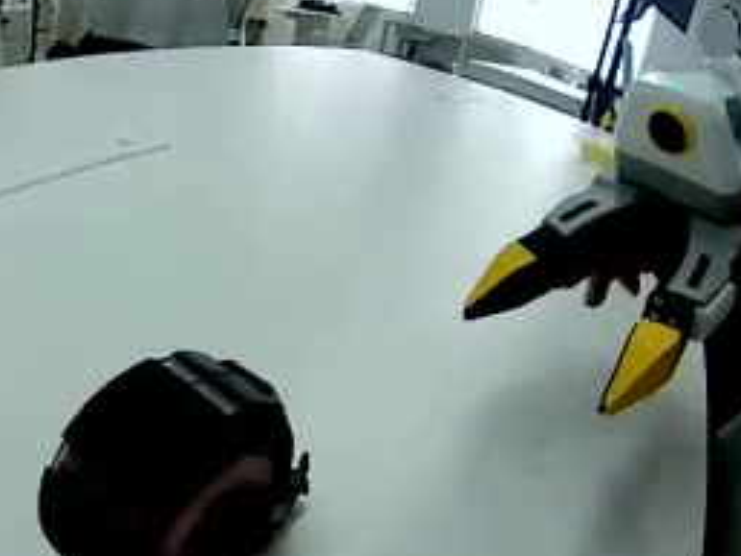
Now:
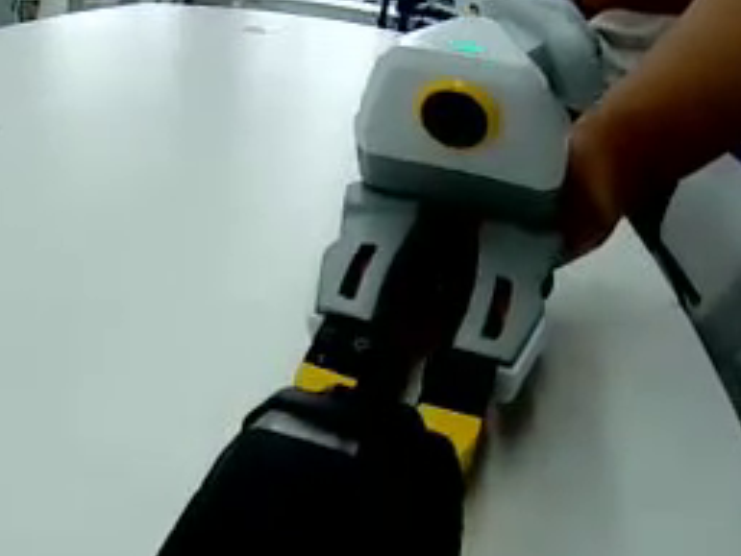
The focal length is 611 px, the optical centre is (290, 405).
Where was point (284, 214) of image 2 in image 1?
[369, 268]
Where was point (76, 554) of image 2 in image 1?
hidden
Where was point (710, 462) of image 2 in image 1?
[647, 547]
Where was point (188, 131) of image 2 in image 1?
[330, 183]
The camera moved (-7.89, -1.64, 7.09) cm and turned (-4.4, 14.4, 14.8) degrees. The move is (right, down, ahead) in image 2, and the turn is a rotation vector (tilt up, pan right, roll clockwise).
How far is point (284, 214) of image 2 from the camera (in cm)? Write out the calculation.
Match in image 1: (369, 268)
Lens distortion: small
Corrected for the turn = (369, 268) rotated by (4.4, -14.4, -14.8) degrees = (171, 221)
Parallax in x = 171 - 284 = -113 px
Pixels from centre = 171 - 290 = -119 px
Depth = (focal length * move right - pixels from centre * move ahead) / parallax = (611 * (-7.89) - (-119) * 7.09) / (-113) = (-4820.79 - (-843.71)) / (-113) = -3977.08 / (-113) = 35.2 cm
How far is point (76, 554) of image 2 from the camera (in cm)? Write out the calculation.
Match in image 1: hidden, so can't triangulate
Depth ≈ 16.6 cm
